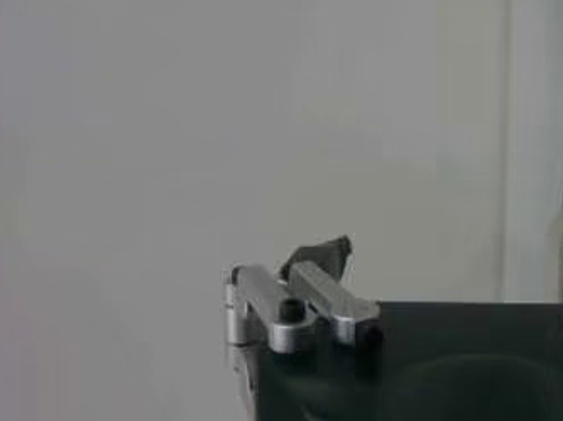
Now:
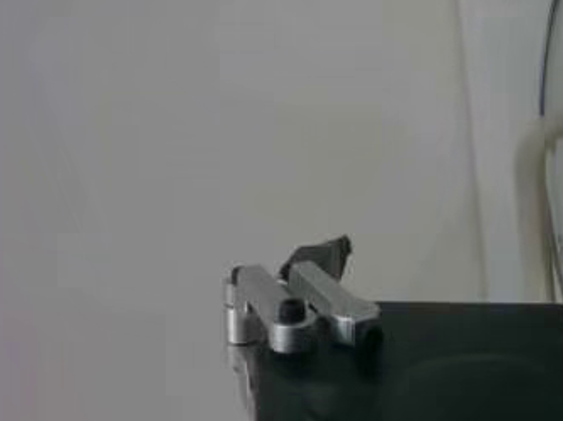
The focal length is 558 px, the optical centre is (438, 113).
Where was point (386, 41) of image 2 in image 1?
[446, 98]
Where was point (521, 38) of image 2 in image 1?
[559, 122]
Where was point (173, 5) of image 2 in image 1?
[282, 51]
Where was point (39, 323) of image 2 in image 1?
[146, 291]
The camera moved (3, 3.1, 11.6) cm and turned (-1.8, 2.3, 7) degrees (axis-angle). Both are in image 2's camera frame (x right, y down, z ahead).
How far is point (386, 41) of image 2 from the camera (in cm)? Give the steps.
Match in image 1: (446, 98)
Lens distortion: small
With the camera's turn undone = (446, 98) rotated by (1.8, -2.3, -7) degrees = (421, 81)
Parallax in y = 81 - 41 = 40 px
Pixels from centre = 81 - 113 = -32 px
Depth = (focal length * move down - pixels from centre * move ahead) / parallax = (558 * 3.1 - (-32) * 11.6) / 40 = (1729.8 - (-371.2)) / 40 = 2101 / 40 = 52.5 cm
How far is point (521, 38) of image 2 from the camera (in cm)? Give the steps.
Match in image 1: (559, 122)
Lens distortion: small
With the camera's turn undone = (559, 122) rotated by (1.8, -2.3, -7) degrees = (535, 91)
Parallax in y = 91 - 38 = 53 px
Pixels from centre = 91 - 113 = -22 px
Depth = (focal length * move down - pixels from centre * move ahead) / parallax = (558 * 3.1 - (-22) * 11.6) / 53 = (1729.8 - (-255.2)) / 53 = 1985 / 53 = 37.5 cm
